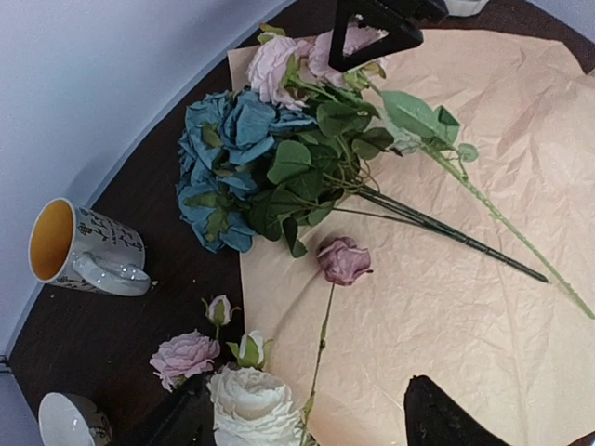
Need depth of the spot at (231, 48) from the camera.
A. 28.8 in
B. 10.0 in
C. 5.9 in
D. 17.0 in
D.
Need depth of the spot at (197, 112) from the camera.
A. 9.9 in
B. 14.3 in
A.
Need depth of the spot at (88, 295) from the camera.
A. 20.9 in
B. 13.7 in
B.
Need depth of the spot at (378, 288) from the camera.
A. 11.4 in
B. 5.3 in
A.
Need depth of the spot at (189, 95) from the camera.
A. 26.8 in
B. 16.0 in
B.
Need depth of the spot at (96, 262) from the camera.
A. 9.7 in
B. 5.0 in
A.
